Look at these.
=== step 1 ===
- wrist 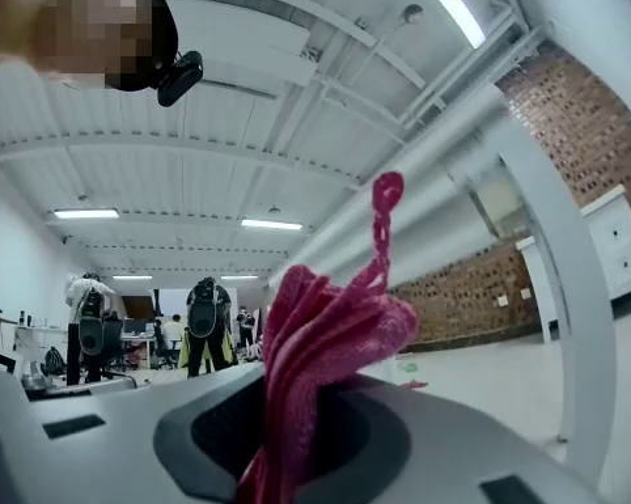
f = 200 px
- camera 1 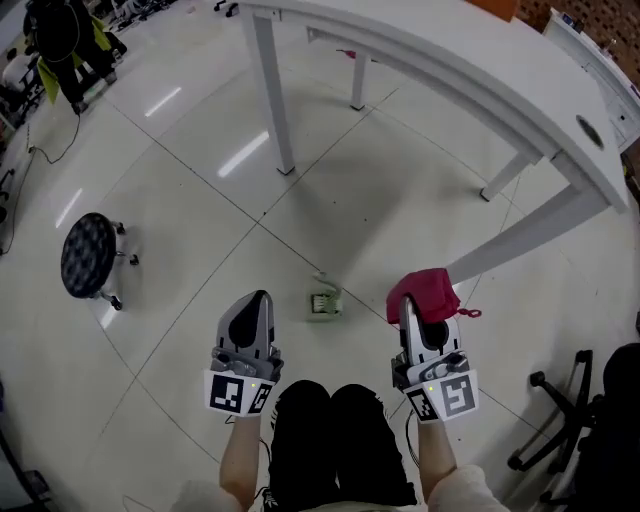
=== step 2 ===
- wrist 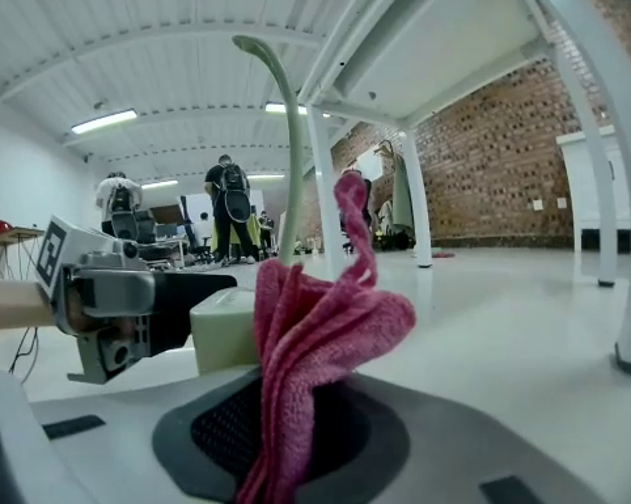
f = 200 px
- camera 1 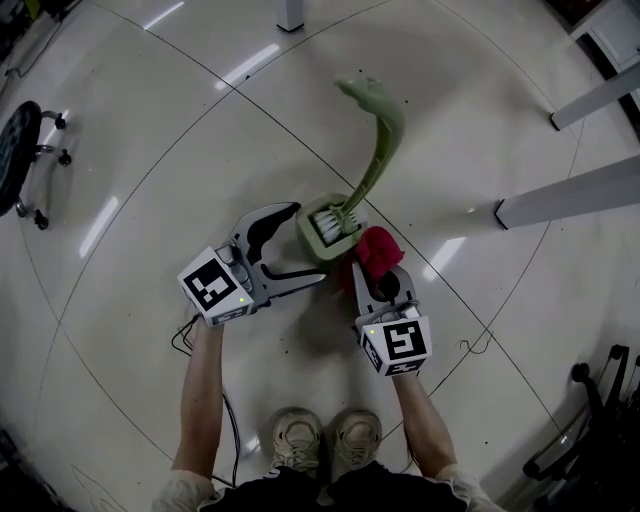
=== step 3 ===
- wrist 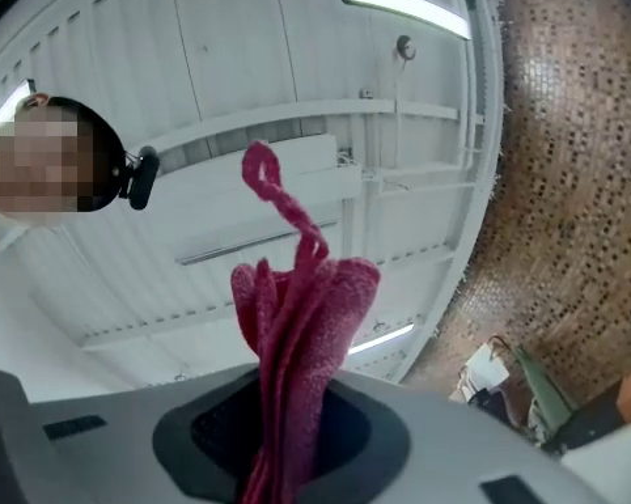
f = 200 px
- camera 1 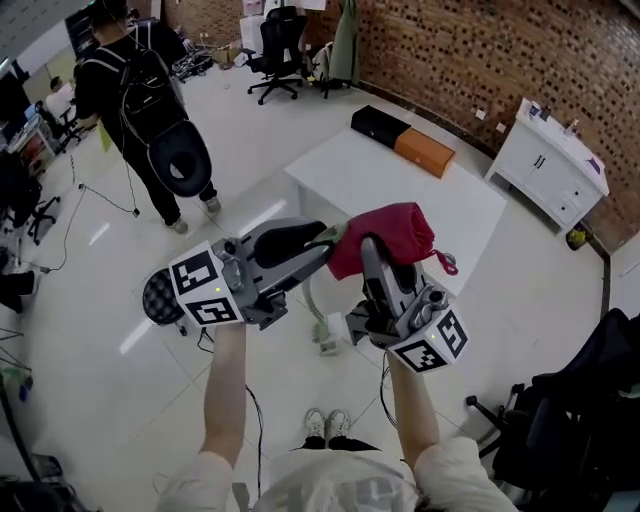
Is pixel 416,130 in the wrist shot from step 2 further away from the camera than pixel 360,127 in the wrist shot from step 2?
No.
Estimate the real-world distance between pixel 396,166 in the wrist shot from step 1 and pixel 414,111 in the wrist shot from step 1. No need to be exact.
Approx. 0.8 meters.
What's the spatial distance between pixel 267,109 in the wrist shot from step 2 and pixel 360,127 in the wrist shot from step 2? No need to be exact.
Approx. 1.7 meters.
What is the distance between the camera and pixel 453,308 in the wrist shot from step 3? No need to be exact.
Approx. 2.8 meters.
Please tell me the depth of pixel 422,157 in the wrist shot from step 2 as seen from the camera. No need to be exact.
Approx. 2.5 meters.
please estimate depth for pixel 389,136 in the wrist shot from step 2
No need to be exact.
Approx. 2.9 meters.
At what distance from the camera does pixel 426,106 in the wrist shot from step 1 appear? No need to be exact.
Approx. 2.0 meters.
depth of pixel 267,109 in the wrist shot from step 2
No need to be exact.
Approx. 2.8 meters.
